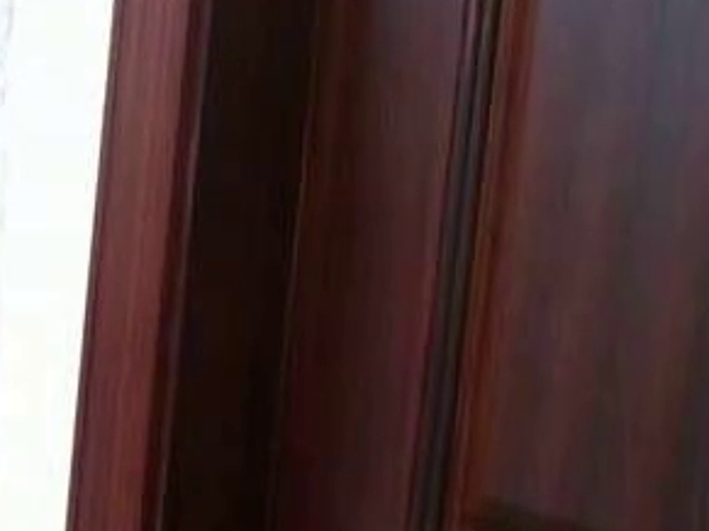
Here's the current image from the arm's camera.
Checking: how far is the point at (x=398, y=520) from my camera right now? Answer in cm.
49.4 cm, roughly.
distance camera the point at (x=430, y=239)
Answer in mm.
Roughly 505 mm.
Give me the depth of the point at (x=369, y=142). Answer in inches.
Depth: 21.3 in.
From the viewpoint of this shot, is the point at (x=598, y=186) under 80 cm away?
yes
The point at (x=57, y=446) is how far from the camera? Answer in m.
I'd say 0.558 m.
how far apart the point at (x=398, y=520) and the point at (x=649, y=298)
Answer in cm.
Looks like 17.9 cm.
